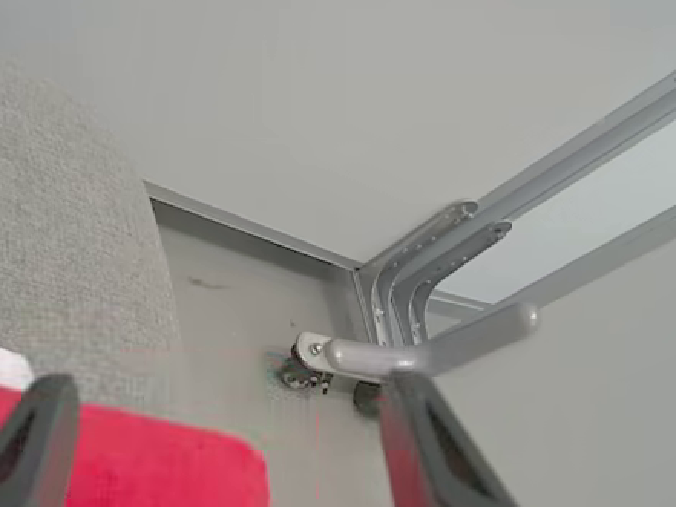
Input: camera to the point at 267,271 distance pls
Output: 915 mm
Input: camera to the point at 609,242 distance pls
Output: 779 mm
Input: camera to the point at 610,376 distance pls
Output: 742 mm
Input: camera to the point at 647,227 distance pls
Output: 754 mm
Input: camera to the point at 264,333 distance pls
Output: 867 mm
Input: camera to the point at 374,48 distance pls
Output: 654 mm
